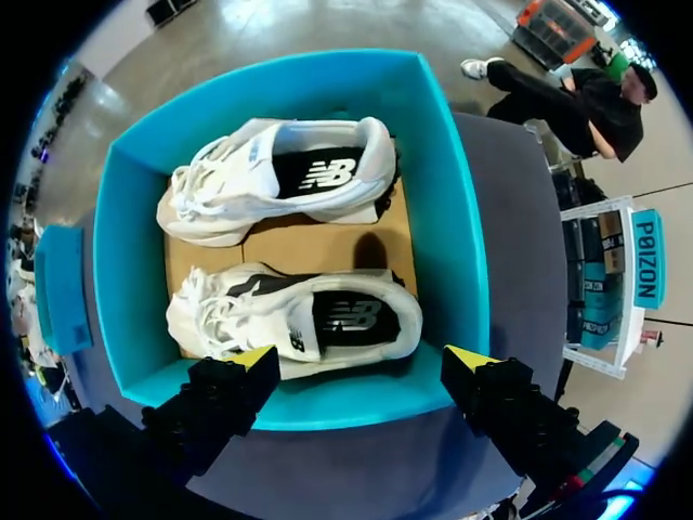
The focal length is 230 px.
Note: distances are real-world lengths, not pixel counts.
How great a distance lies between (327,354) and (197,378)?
0.395ft

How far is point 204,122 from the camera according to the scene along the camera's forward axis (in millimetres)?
168

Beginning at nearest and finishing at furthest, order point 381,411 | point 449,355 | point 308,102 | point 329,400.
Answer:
point 449,355
point 381,411
point 329,400
point 308,102

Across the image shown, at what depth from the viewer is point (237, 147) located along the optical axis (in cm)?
16.6

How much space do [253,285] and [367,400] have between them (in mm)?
141

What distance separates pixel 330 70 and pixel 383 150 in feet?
0.340

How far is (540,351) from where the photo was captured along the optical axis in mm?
294

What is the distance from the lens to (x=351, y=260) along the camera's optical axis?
10.46 inches

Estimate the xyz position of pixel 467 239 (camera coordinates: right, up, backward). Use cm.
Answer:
(7.4, 1.9, -14.7)

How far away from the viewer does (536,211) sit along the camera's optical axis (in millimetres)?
297

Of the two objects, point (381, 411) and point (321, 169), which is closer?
point (381, 411)

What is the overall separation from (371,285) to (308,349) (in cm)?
7.0

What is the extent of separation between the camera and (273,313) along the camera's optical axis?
0.165 metres

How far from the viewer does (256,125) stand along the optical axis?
14.4cm

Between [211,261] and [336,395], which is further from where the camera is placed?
[211,261]

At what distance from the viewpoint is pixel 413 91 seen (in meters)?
0.164

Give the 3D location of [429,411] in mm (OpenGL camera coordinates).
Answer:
(48, -103, -134)
